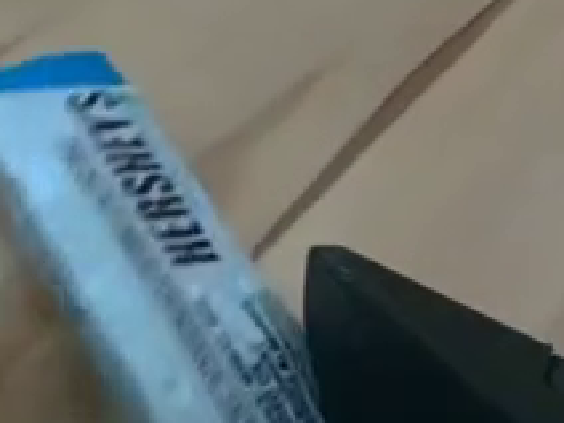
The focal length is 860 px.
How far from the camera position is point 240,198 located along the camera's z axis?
0.129 metres

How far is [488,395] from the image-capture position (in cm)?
7.5

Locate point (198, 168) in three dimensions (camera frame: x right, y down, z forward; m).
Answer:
(-0.013, -0.006, 0.131)

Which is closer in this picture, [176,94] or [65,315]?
[65,315]

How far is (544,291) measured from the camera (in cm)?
12.8

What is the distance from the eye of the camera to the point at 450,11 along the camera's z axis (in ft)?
0.501

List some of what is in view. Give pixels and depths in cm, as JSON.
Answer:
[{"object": "blue-and-white candy bar", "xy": [118, 216], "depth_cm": 11.2}]

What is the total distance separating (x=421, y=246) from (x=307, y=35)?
0.134 feet

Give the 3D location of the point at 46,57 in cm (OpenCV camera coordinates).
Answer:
(-3.9, -2.5, 13.7)

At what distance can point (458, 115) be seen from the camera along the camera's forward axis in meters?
0.141

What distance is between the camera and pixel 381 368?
0.091 metres

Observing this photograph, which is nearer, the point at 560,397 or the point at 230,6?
the point at 560,397

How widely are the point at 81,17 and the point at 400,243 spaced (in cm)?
6.4

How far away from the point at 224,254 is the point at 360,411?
26 millimetres

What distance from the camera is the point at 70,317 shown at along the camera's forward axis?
116 mm

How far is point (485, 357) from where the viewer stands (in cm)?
8.2

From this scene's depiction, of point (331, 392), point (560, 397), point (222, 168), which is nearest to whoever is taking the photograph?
point (560, 397)

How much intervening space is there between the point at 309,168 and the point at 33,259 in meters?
0.043
